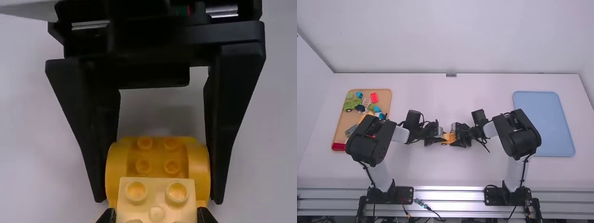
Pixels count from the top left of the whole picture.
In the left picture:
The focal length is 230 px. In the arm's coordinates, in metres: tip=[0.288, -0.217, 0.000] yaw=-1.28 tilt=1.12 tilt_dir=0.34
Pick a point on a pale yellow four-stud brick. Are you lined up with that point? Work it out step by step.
Pale yellow four-stud brick: at (156, 215)
Spot straight below the gripper: (152, 222)
Offset right in the image: about 0.002 m
Offset up in the image: about 0.001 m
Image right, in the arm's axes = (cos(yaw), sin(yaw)) = (cos(-1.28), sin(-1.28)) = (0.287, -0.958)
Image up, in the arm's axes = (-sin(yaw), cos(yaw)) = (0.958, 0.287)
Move = offset right * image right + offset up * image up = 0.002 * (0.287, -0.958) + 0.001 * (0.958, 0.287) = (0.002, -0.002) m
Target = tip + move = (0.288, -0.217) + (0.002, -0.002) = (0.290, -0.219) m
Length of the move = sqrt(0.002^2 + (-0.002)^2) = 0.003 m
Lined up (within 0.02 m)? 0.003 < 0.02, so yes
